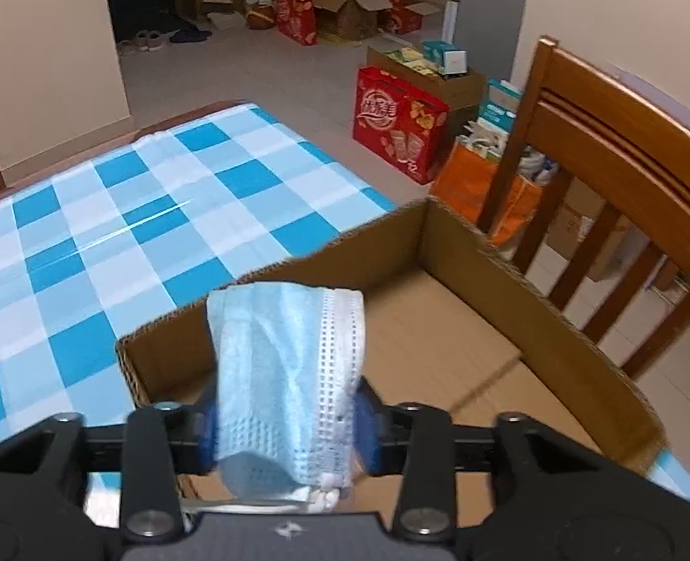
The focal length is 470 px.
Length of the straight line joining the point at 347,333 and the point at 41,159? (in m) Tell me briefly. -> 2.071 m
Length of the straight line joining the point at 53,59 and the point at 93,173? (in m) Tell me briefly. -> 1.497 m
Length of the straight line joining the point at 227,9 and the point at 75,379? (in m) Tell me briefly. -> 3.505 m
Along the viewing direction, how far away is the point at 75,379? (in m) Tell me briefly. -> The point at 75,379 sits about 0.297 m away.
